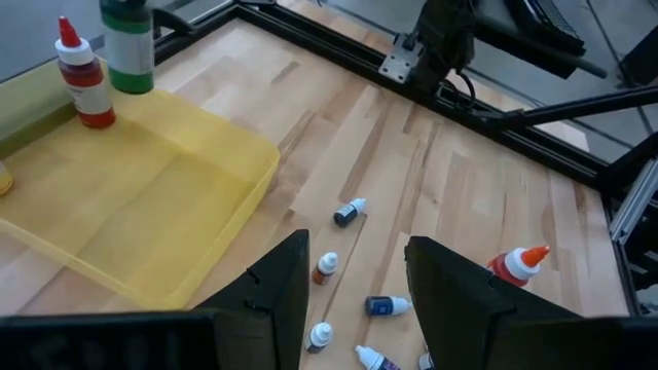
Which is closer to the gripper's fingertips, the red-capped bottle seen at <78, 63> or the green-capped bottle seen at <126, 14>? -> green-capped bottle
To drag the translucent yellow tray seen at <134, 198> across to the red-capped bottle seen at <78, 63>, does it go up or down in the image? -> up
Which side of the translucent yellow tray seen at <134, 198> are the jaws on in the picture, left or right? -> right
